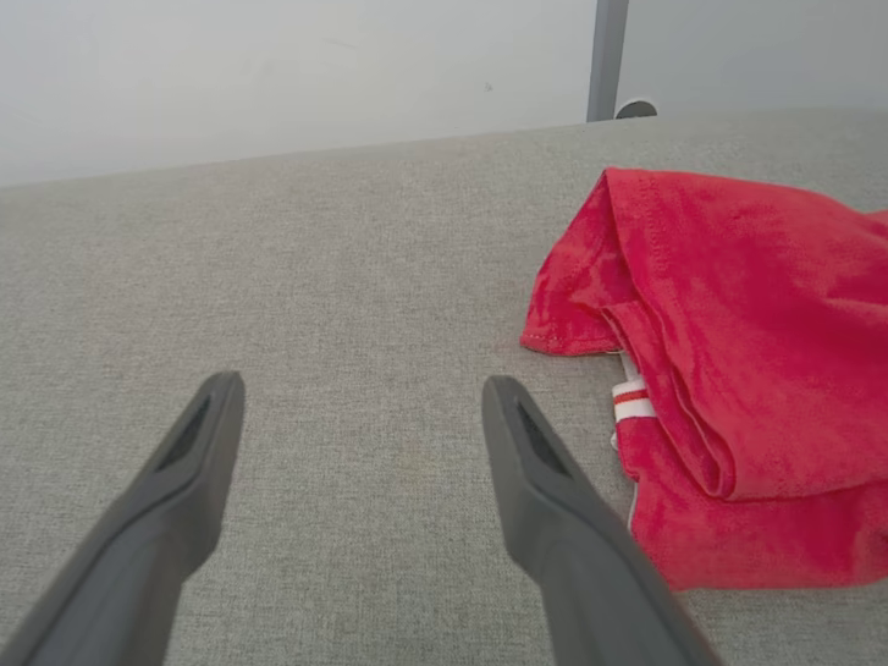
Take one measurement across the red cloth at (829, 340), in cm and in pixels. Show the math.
True size ~ 13.6 cm
Opposite edges: (829, 198), (829, 584)
Apparent size = 584 - 198 = 386 px
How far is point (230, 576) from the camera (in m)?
0.22
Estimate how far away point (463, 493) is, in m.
0.23
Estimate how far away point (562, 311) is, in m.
0.27
